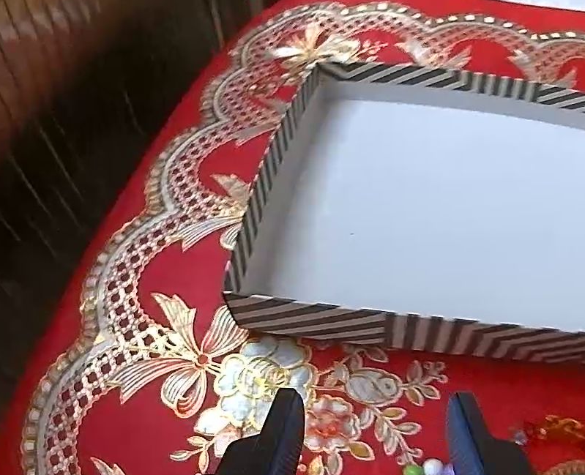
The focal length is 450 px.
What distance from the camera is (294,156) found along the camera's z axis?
30.3 cm

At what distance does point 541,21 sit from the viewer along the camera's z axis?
0.383 meters

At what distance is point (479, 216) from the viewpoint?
10.47 inches

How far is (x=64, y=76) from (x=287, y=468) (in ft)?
1.444

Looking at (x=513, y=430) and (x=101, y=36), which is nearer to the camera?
(x=513, y=430)

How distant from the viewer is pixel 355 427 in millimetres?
196

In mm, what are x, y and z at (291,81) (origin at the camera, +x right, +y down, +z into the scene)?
(-5, -144, 402)

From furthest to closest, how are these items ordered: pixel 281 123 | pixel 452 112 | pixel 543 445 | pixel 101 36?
pixel 101 36
pixel 452 112
pixel 281 123
pixel 543 445

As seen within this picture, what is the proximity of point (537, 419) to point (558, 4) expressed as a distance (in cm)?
44.0

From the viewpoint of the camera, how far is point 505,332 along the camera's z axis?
179 millimetres

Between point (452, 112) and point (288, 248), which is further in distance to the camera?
point (452, 112)

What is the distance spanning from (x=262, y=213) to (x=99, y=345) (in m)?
0.124

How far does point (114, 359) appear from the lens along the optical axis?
23.9 centimetres

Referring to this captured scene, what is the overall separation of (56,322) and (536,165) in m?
0.347

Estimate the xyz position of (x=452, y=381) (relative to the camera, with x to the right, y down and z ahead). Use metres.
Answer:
(0.077, 0.070, 0.202)

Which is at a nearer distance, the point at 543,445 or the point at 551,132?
the point at 543,445

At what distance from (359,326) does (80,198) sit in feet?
1.208

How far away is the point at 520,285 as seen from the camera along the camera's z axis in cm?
22.9

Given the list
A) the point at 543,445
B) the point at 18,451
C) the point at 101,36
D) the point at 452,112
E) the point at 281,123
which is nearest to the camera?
the point at 543,445

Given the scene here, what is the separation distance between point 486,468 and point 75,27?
490mm

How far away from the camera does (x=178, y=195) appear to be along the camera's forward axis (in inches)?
12.59

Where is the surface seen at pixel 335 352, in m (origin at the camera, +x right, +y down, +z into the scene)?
(0.021, 0.058, 0.222)

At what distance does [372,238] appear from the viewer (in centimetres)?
26.5
